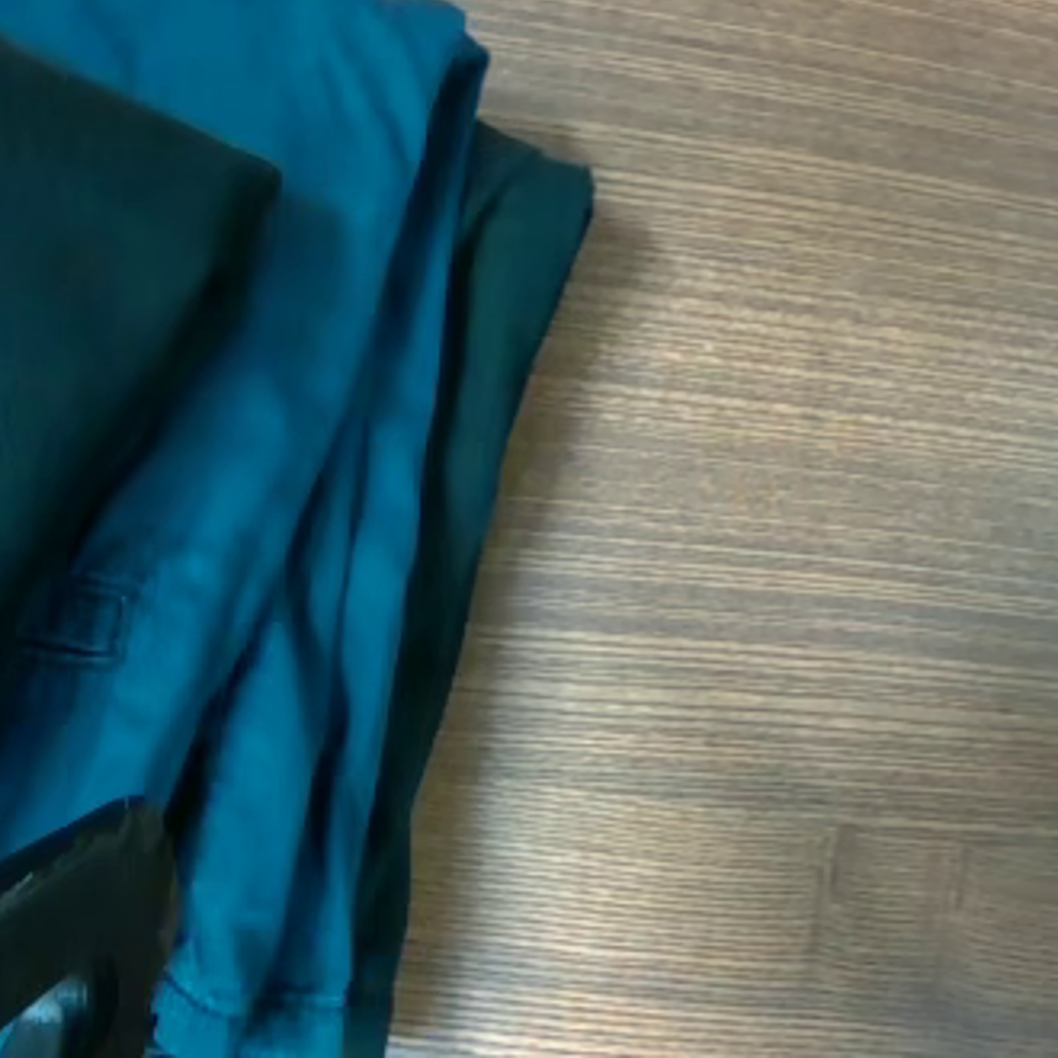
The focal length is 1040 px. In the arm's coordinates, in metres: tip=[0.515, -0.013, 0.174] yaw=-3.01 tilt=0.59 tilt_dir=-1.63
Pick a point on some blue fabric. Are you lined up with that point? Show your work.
Blue fabric: pixel (209, 652)
Spot straight below the gripper: (595, 692)
Error right in the image ≈ -0.074 m
Error up in the image ≈ 0.014 m
Image right, in the arm's axes = (cos(yaw), sin(yaw)) = (cos(-3.01), sin(-3.01)) = (-0.991, -0.131)
Image up, in the arm's axes = (-sin(yaw), cos(yaw)) = (0.131, -0.991)
Move = error right * image right + error up * image up = -0.074 * (-0.991, -0.131) + 0.014 * (0.131, -0.991) = (0.075, -0.004) m
Goal = tip + move = (0.515, -0.013) + (0.075, -0.004) = (0.590, -0.017) m
Length of the move = sqrt(0.075^2 + (-0.004)^2) = 0.075 m
Lined up (within 0.02 m)? 0.075 >= 0.02, so no
